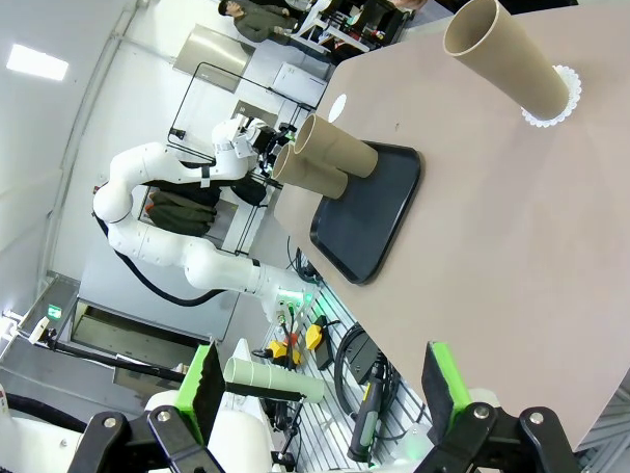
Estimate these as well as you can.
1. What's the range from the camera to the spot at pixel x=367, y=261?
0.67 m
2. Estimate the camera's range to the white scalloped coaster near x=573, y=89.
0.36 m
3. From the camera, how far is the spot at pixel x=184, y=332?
4.58 m
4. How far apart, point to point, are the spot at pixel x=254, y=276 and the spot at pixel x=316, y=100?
3.62 m
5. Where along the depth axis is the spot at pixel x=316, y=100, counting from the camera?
4.30 m
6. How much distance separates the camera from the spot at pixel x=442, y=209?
0.54 m
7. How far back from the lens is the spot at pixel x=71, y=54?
2.78 m
